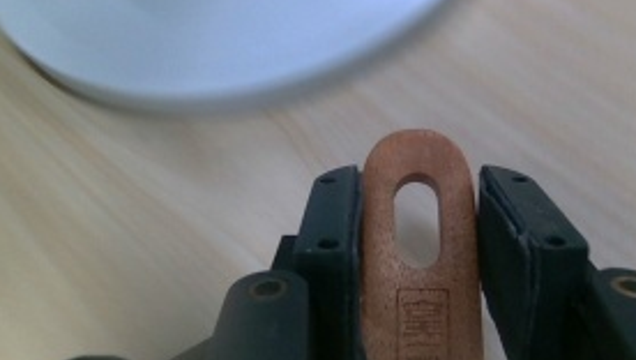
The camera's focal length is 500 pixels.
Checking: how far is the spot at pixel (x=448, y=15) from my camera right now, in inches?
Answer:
Around 6.6 in.
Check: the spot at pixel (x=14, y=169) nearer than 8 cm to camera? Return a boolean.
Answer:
False
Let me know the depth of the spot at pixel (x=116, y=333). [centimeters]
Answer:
14.6 cm or so.
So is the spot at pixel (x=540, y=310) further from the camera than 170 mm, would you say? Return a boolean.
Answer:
False
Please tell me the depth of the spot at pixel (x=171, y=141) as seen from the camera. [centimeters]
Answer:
Maybe 16.9 cm.
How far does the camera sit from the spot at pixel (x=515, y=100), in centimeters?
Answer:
I'd say 15.2 cm.
